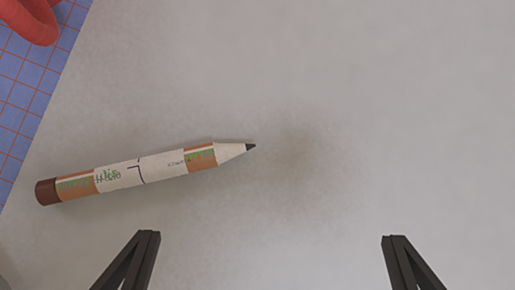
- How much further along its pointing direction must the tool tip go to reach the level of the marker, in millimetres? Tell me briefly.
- The marker is 86 millimeters ahead.
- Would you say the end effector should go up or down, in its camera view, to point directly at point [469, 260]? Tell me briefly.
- It has to go down to point at point [469, 260].
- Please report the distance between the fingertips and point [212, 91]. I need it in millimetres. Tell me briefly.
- About 126 millimeters from point [212, 91].
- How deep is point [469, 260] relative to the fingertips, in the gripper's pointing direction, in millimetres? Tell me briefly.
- About 73 millimeters along the axis.
